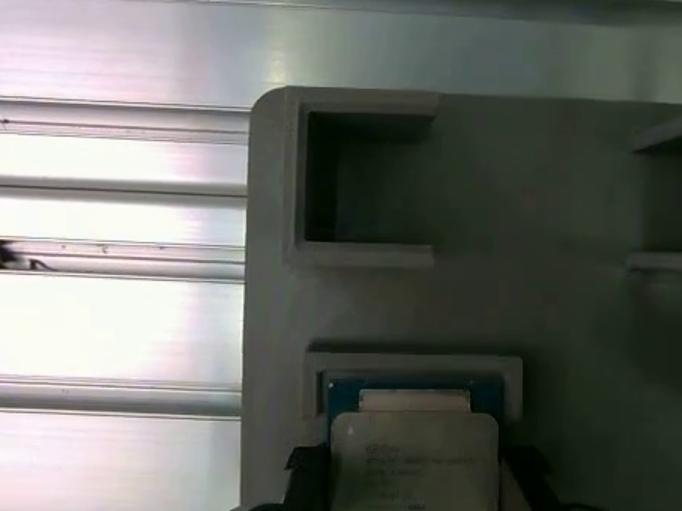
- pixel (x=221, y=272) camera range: 0.174 m
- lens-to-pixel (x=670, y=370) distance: 0.164 m
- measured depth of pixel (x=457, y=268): 0.165 m
